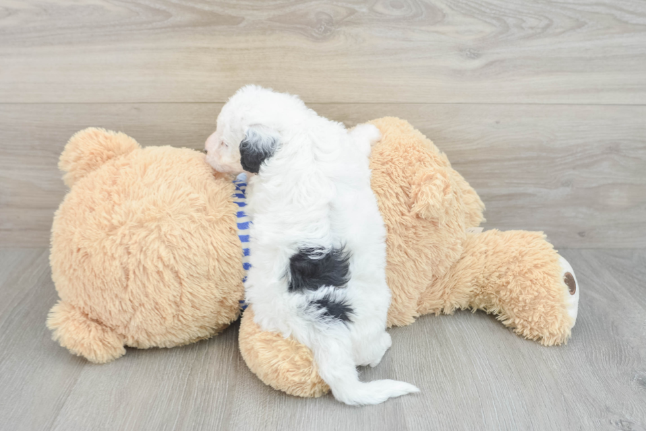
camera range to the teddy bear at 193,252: 56.8 cm
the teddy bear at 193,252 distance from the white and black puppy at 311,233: 12.2 cm
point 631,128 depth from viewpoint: 73.6 cm
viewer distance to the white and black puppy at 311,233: 51.9 cm
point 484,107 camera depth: 71.6 cm
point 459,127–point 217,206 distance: 31.0 cm
